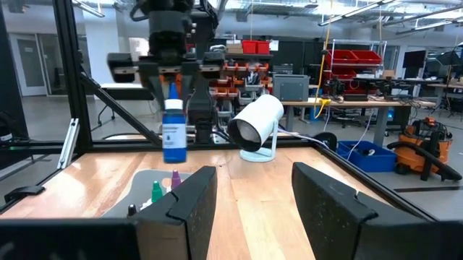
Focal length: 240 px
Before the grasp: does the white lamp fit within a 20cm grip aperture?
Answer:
yes
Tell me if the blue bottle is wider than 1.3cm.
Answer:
yes
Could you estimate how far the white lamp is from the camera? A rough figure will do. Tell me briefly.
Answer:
The camera sees the white lamp at a depth of 56cm.
